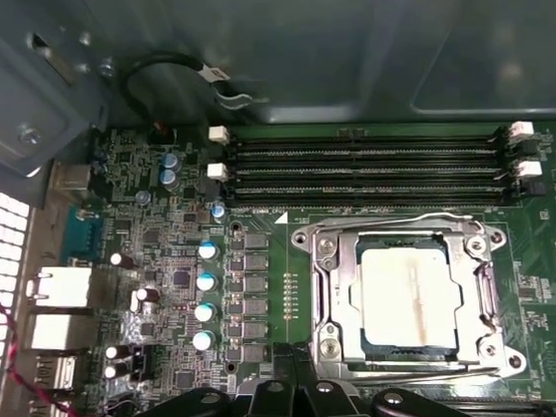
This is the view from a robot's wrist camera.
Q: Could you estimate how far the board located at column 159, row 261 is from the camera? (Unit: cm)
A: The camera depth at the board located at column 159, row 261 is 19.5 cm.
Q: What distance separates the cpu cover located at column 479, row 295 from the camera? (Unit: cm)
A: The cpu cover located at column 479, row 295 sits 17.9 cm from the camera.
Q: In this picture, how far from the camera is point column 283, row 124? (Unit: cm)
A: Measured from the camera, point column 283, row 124 is 21.5 cm away.
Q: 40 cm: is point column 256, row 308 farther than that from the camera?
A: no
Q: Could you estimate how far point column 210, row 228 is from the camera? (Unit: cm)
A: The estimated depth of point column 210, row 228 from the camera is 19.8 cm.
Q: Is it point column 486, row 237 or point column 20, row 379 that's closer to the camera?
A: In this photo, of point column 486, row 237 and point column 20, row 379, the one closer to the camera is point column 20, row 379.
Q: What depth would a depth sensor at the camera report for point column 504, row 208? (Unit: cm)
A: The image puts point column 504, row 208 at a depth of 19.6 cm.
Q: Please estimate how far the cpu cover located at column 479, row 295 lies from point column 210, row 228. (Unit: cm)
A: The estimated distance from point column 210, row 228 to the cpu cover located at column 479, row 295 is 13.0 cm.
